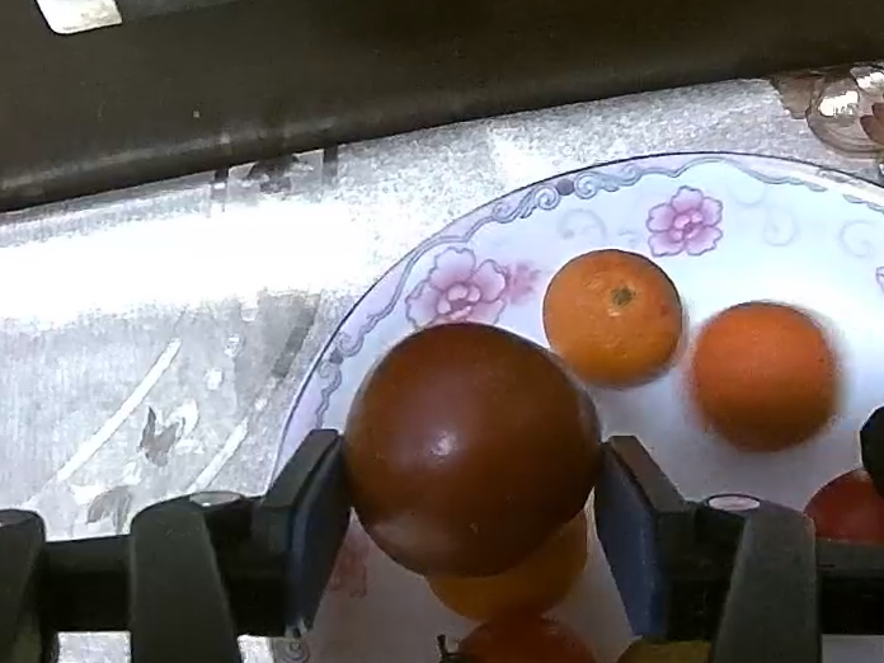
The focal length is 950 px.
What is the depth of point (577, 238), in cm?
22.4
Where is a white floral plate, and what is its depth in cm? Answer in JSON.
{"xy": [795, 197], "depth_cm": 21.9}
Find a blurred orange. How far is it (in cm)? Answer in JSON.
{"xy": [765, 376], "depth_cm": 20.1}
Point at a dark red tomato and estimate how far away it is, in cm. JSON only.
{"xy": [473, 445], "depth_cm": 12.8}
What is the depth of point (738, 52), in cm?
26.4
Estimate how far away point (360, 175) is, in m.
0.256
